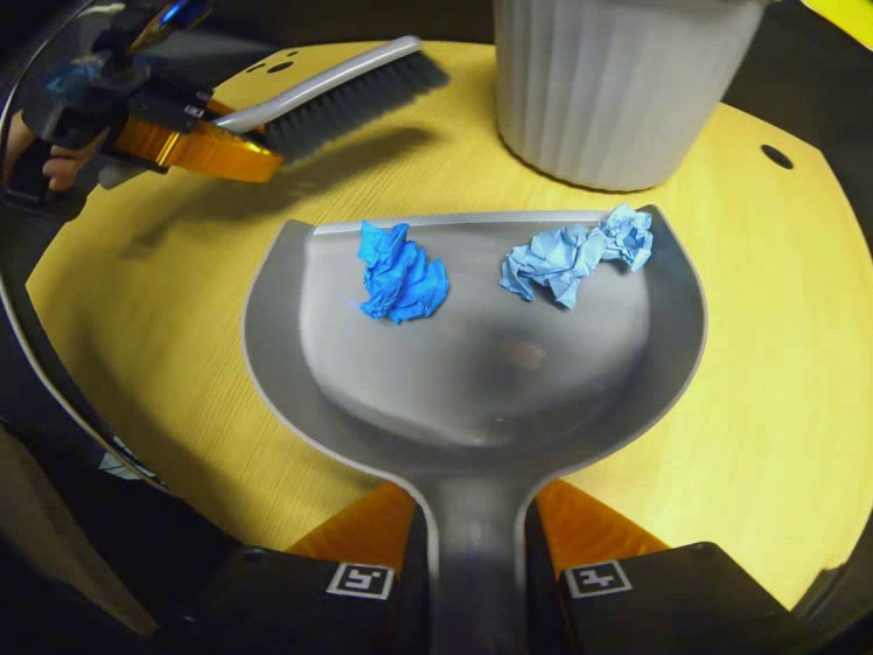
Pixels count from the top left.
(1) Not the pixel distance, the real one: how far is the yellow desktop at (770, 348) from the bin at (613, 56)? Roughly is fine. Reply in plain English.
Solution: The real-world distance between the yellow desktop and the bin is approximately 22 centimeters.
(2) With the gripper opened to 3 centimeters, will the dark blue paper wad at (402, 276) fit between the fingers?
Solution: no
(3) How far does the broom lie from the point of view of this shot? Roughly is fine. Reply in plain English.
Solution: Along the camera's viewing axis, the broom is 19 centimeters out.
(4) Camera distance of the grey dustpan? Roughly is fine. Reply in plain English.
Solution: The image puts the grey dustpan at a depth of 18 centimeters.
